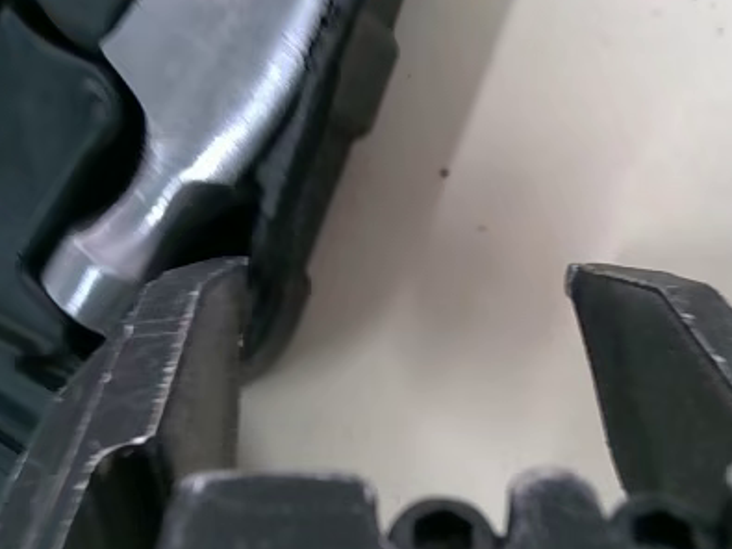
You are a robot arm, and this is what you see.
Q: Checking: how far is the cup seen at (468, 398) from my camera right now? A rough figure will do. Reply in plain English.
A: This photo doesn't show any cup.
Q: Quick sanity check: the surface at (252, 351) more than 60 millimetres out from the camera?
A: Yes
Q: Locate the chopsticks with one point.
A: This photo doesn't show any chopsticks.
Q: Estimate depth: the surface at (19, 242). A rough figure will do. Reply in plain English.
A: The depth is 136 millimetres.
